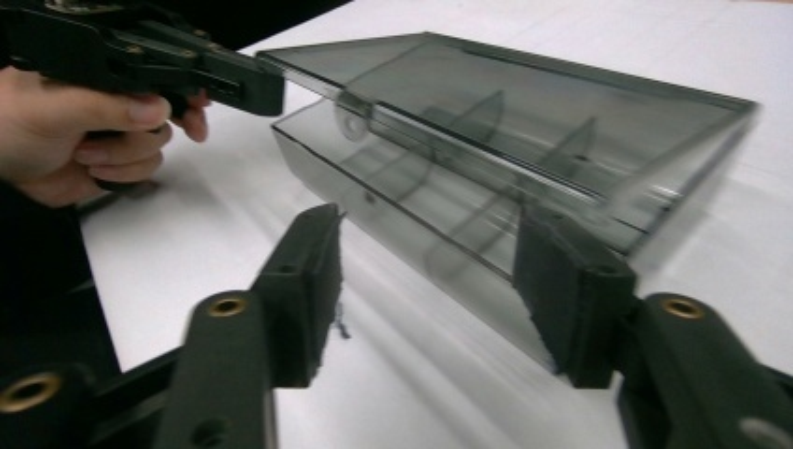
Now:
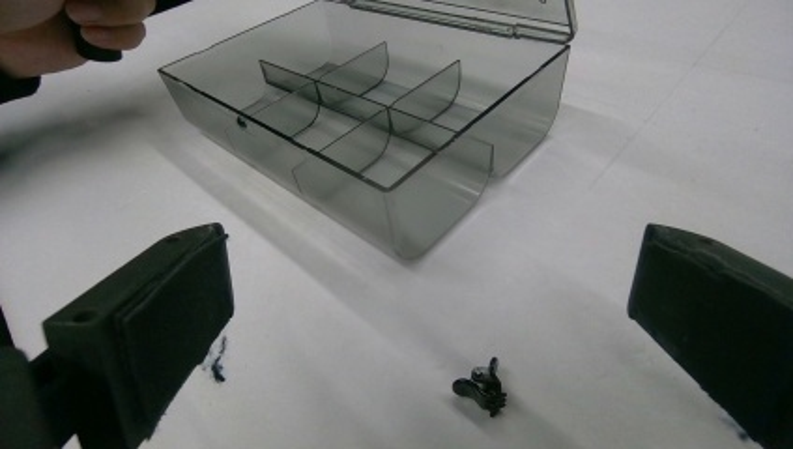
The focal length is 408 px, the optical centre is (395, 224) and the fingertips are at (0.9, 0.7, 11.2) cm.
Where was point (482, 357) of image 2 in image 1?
out of view
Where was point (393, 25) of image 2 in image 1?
[515, 74]
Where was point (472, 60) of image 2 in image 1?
[611, 120]
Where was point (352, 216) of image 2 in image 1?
[486, 305]
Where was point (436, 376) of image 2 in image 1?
out of view
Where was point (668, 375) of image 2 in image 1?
out of view
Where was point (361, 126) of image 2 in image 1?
[496, 199]
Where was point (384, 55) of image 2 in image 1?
[499, 103]
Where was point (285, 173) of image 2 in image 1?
[411, 251]
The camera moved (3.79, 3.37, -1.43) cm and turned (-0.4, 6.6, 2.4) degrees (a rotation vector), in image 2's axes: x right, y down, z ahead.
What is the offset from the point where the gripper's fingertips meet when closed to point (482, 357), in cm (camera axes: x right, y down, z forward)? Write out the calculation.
Match in image 1: out of view, so can't triangulate
Depth by eye: about 13.3 cm
Right of the camera = (x - centre x) * depth / focal length = (482 - 395) * 13.3 / 408 = 2.8 cm
Down from the camera = (y - centre y) * depth / focal length = (357 - 224) * 13.3 / 408 = 4.3 cm
Offset = (right, down, depth) - fingertips = (2.8, 4.3, 13.3) - (0.9, 0.7, 11.2) = (1.9, 3.6, 2.1) cm
Would the fingertips close on that exact spot? no
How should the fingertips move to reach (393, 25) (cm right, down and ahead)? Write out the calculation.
Match in image 1: (515, 74)
Lens distortion: small
With the camera's turn undone = (515, 74) rotated by (0.4, -6.6, -2.4) degrees = (459, 71)
Disparity in x = 459 - 393 = 66 px
Pixels from centre = 459 - 395 = 64 px
Depth = (focal length * move right - pixels from centre * move ahead) / disparity = (408 * 3.79 - 64 * (-1.43)) / 66 = (1546.32 - (-91.52)) / 66 = 1637.84 / 66 = 24.8 cm
Right of the camera = (x - centre x) * depth / focal length = (393 - 395) * 24.8 / 408 = -0.1 cm
Down from the camera = (y - centre y) * depth / focal length = (25 - 224) * 24.8 / 408 = -12.1 cm
Offset = (right, down, depth) - fingertips = (-0.1, -12.1, 24.8) - (0.9, 0.7, 11.2) = (-1.0, -12.8, 13.6) cm
Would the fingertips close on that exact spot? no
